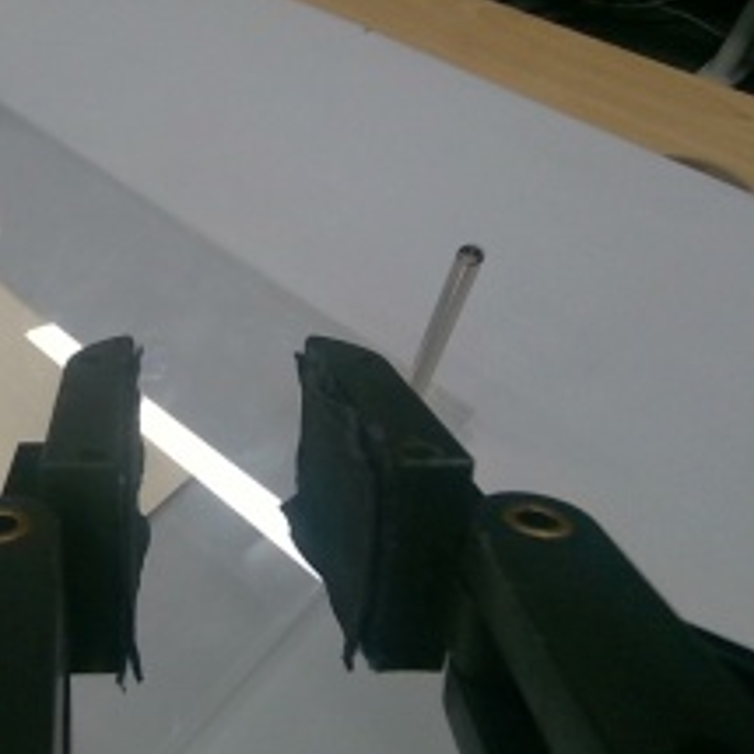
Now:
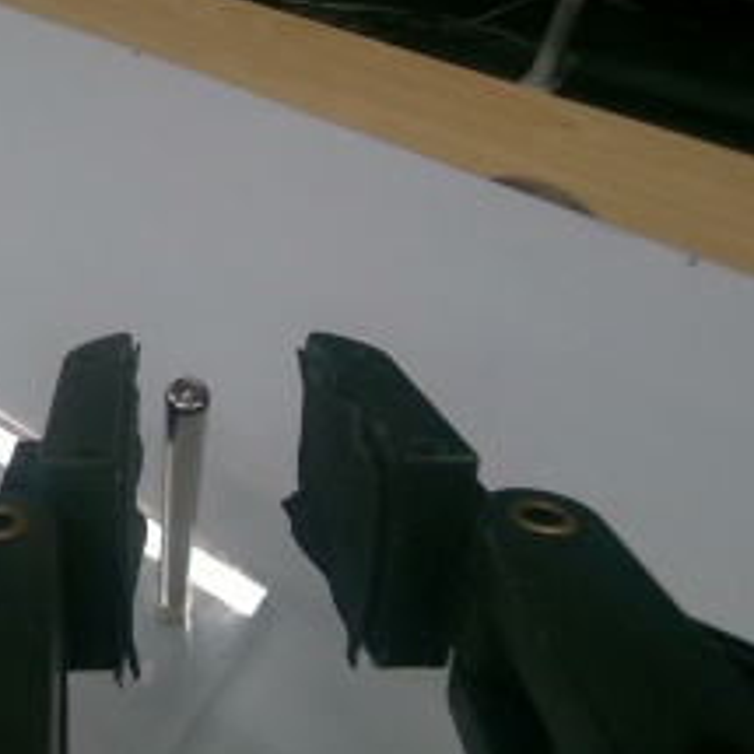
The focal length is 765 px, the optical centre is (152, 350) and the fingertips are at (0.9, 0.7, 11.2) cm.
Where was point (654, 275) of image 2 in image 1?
out of view
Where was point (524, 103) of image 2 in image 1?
[704, 94]
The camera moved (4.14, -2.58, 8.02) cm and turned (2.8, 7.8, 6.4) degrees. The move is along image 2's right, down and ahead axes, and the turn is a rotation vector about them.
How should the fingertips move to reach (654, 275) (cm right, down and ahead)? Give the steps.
Same point in image 1: out of view, so can't triangulate
Depth: about 21.7 cm
Right of the camera: about 14.4 cm
Down from the camera: about -2.1 cm
Offset = (right, down, depth) - fingertips = (14.4, -2.1, 21.7) - (0.9, 0.7, 11.2) = (13.5, -2.8, 10.5) cm
Would closing now pinch that exact spot? no
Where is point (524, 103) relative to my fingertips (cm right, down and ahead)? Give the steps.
Same point in image 1: (704, 94)
Lens distortion: small
Corrected for the turn = (704, 94) rotated by (-2.8, -7.8, -6.4) degrees = (526, 105)
Shift in x = 526 - 524 = 2 px, too small to triangulate
Depth: about 30.9 cm
Right of the camera = (x - centre x) * depth / focal length = (524 - 152) * 30.9 / 765 = 15.0 cm
Down from the camera = (y - centre y) * depth / focal length = (103 - 350) * 30.9 / 765 = -10.0 cm
Offset = (right, down, depth) - fingertips = (15.0, -10.0, 30.9) - (0.9, 0.7, 11.2) = (14.1, -10.7, 19.7) cm
Would closing now pinch that exact spot? no
